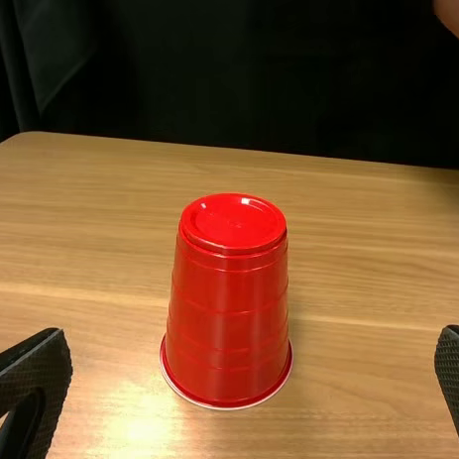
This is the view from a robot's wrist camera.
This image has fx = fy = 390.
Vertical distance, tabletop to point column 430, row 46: 0.169 m
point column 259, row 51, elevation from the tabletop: 0.140 m
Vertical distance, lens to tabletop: 0.231 m
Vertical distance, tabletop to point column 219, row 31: 0.163 m
